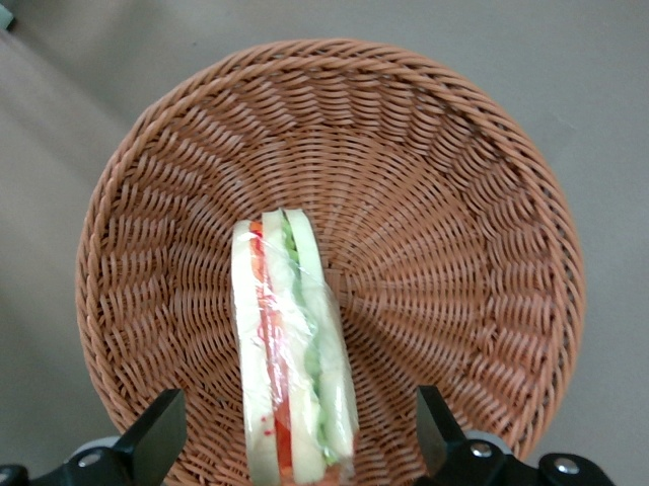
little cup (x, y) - can't see any little cup
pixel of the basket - x=457, y=234
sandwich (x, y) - x=288, y=354
